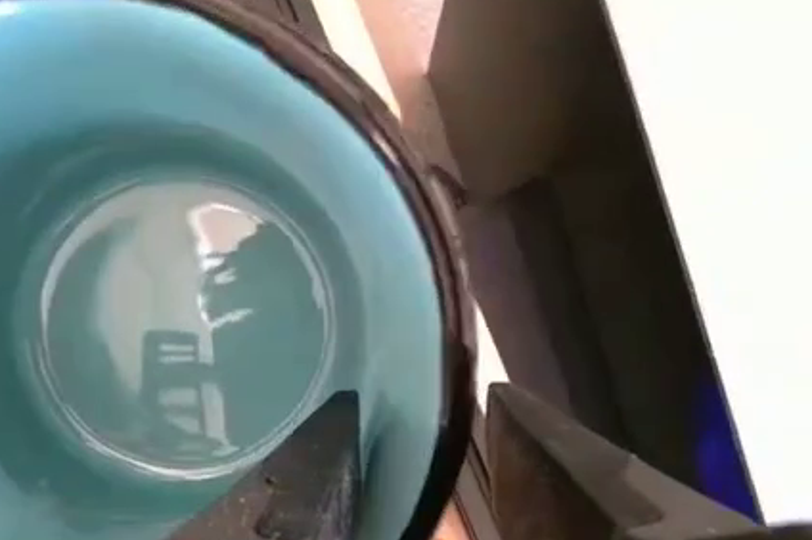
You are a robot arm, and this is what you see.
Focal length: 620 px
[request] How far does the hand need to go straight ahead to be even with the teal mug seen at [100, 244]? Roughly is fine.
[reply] 44mm
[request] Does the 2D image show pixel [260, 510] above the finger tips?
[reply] no
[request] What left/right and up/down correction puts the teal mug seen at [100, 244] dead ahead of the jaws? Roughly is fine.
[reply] 69mm to the left / 23mm up
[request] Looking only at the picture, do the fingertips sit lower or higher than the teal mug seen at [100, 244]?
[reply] lower
